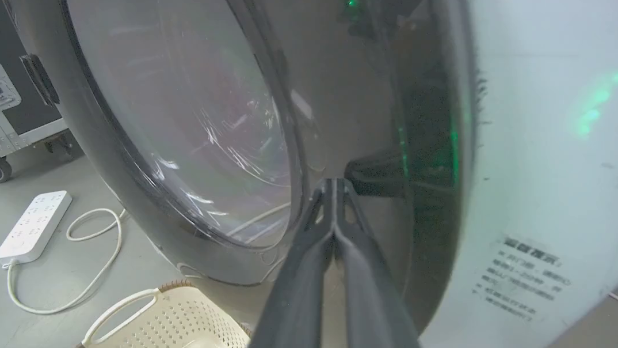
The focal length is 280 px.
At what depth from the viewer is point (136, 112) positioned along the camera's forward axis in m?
0.33

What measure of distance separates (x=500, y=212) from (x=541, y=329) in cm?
7.0

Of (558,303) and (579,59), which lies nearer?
(579,59)

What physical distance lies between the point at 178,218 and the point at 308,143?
0.27 meters

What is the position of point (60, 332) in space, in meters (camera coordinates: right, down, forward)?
(-0.499, 0.317, 0.569)

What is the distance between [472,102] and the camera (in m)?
0.09

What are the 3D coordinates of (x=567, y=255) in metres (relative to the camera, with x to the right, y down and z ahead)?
(0.101, 0.032, 0.101)

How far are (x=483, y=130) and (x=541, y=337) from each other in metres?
0.11

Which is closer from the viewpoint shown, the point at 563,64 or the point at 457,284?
the point at 563,64

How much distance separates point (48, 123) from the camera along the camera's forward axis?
2.963 feet

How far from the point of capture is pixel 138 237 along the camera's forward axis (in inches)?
29.68

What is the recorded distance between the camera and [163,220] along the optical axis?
0.35 metres

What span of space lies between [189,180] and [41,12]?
8.45 inches

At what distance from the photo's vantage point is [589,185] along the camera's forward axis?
85 mm

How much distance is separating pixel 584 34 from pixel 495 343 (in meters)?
0.16

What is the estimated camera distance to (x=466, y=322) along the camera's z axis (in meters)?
0.15

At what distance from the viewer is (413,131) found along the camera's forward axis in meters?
0.09

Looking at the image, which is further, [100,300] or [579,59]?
[100,300]

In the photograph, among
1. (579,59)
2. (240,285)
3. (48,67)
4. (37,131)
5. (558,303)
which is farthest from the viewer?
(37,131)

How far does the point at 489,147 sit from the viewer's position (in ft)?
0.33

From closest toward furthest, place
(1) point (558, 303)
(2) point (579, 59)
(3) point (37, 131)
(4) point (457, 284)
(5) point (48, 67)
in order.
(2) point (579, 59) < (1) point (558, 303) < (4) point (457, 284) < (5) point (48, 67) < (3) point (37, 131)

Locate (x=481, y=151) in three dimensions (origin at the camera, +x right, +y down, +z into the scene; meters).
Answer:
(0.066, -0.009, 0.103)
